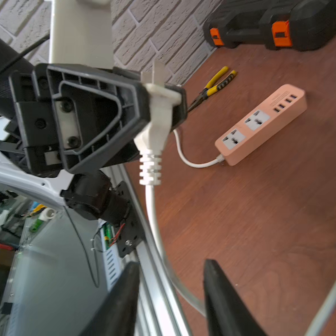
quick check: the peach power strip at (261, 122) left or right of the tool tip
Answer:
right
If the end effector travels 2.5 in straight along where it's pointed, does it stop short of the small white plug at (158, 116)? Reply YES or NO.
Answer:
NO
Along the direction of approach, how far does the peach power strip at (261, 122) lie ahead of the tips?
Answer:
25.9 cm
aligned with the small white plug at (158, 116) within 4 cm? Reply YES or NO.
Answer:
NO
